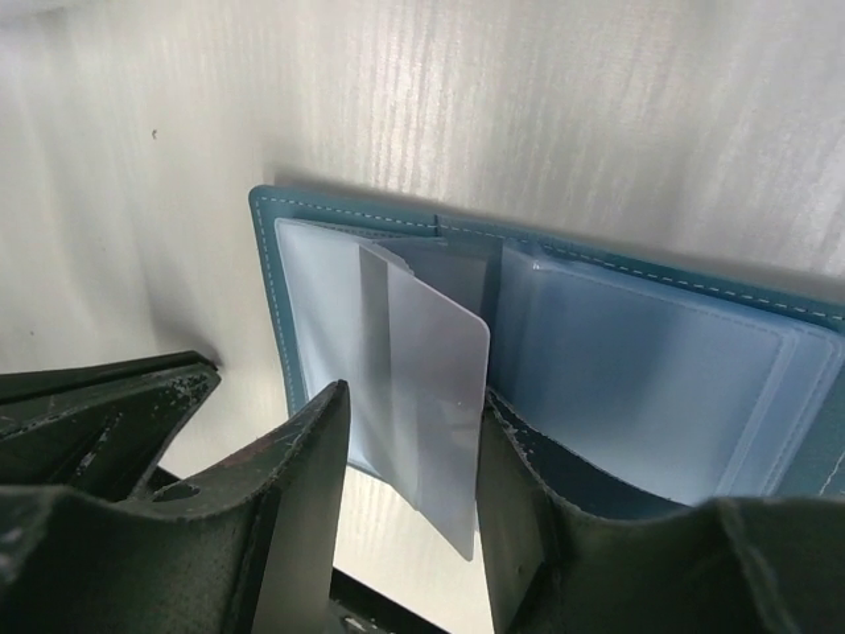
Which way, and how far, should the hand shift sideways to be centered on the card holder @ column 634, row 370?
right: 2.2 inches

